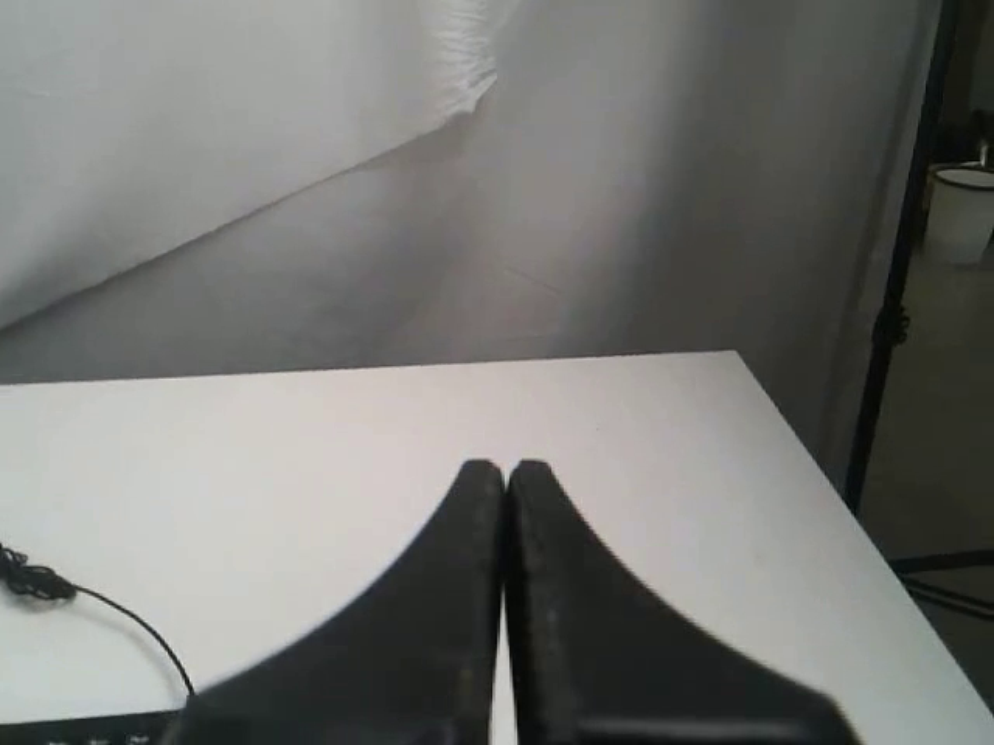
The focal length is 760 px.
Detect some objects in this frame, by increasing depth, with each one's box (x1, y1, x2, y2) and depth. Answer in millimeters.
white fabric sheet: [0, 0, 508, 326], 816 mm
black metal stand: [843, 0, 960, 514], 899 mm
white bucket: [924, 166, 994, 264], 2481 mm

